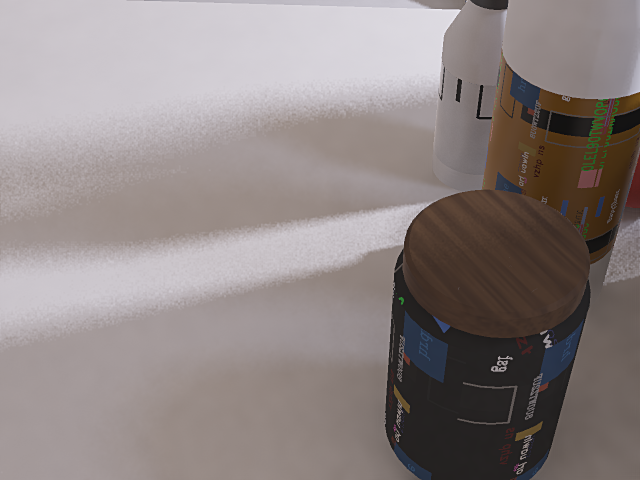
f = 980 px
Which of the two, the jar at x=483, y=335 or pixel x=217, y=226, is further from the camera?
=> Farther: pixel x=217, y=226
I want to know how far pixel x=548, y=83 is from the camera.
=> The depth is 44.5 cm.
the depth at pixel x=462, y=343?
=> Approximately 39.1 cm.
Which sits closer to the camera, pixel x=629, y=58 or pixel x=470, y=10, in this frame?
=> That's pixel x=629, y=58.
